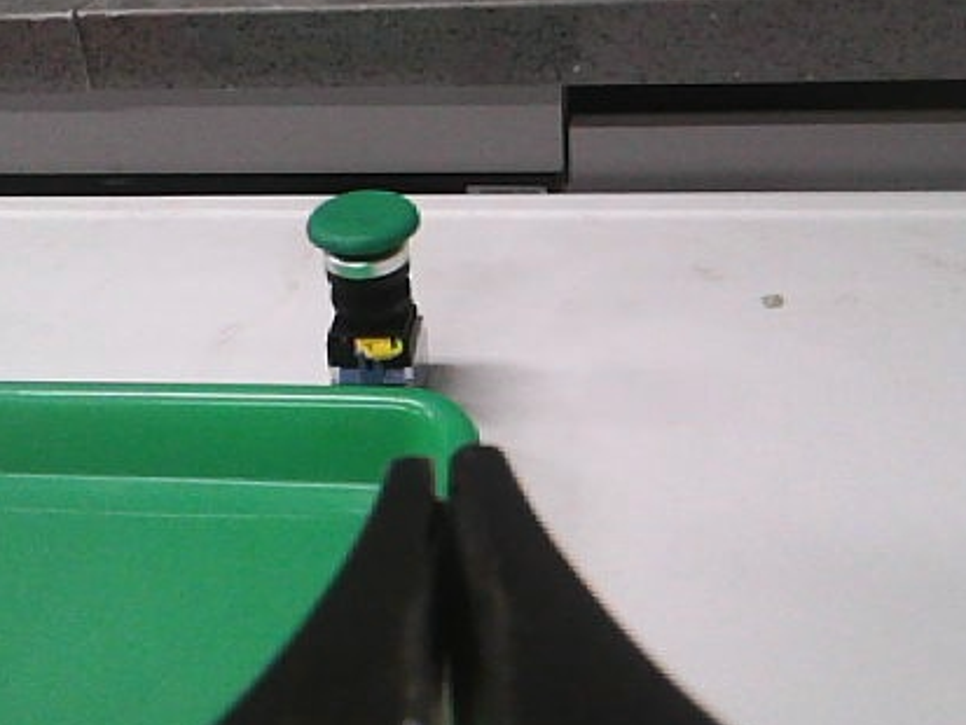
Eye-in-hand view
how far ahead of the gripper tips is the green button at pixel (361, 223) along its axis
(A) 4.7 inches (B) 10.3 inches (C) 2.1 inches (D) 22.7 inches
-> (B) 10.3 inches
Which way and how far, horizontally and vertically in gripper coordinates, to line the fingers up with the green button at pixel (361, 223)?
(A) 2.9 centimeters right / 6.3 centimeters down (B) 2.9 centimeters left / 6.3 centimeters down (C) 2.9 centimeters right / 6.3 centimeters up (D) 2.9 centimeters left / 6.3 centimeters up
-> (B) 2.9 centimeters left / 6.3 centimeters down
